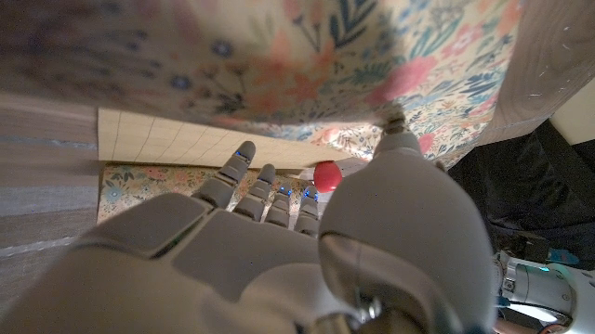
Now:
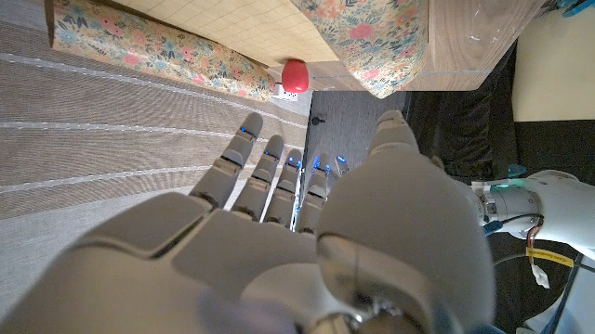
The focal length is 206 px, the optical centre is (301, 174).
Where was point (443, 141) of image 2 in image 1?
[499, 190]
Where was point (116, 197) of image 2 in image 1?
out of view
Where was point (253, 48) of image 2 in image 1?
[283, 157]
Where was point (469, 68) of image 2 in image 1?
[522, 119]
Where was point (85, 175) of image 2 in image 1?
out of view
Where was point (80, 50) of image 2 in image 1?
[126, 204]
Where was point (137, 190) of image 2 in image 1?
out of view
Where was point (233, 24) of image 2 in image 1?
[265, 145]
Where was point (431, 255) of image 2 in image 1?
on the gripper
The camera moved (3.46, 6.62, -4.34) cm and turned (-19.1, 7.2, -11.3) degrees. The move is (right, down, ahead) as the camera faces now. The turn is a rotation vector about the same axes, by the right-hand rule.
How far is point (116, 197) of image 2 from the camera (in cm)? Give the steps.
Match in image 1: out of view, so can't triangulate
Estimated depth ≈ 52.4 cm
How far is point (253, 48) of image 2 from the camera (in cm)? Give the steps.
Match in image 1: (283, 157)
Lens distortion: small, but non-square pixels can throw off triangulation
Estimated depth ≈ 48.3 cm
